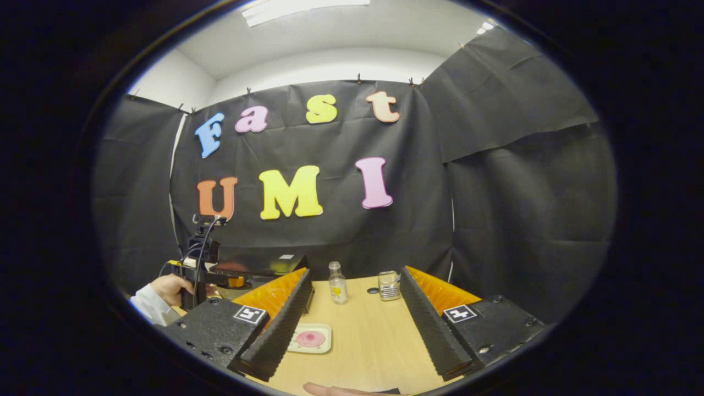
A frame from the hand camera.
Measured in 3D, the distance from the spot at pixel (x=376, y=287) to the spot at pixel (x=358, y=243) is 0.312m.
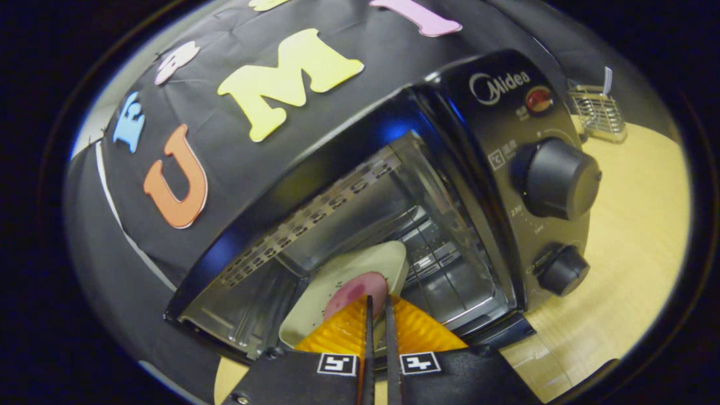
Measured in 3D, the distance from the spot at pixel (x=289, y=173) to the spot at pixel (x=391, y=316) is 0.098m.
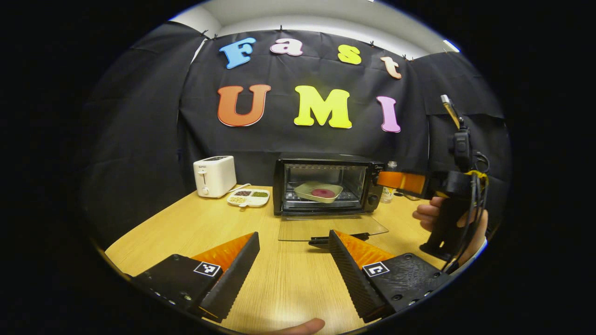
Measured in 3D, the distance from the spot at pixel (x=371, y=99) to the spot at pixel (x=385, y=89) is 0.175m.
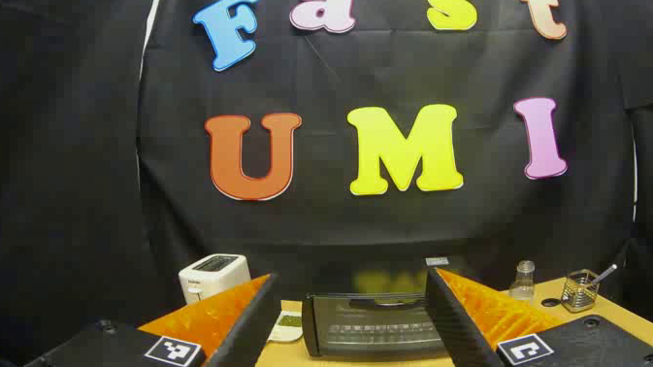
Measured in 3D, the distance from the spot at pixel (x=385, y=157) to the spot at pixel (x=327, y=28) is 0.479m.
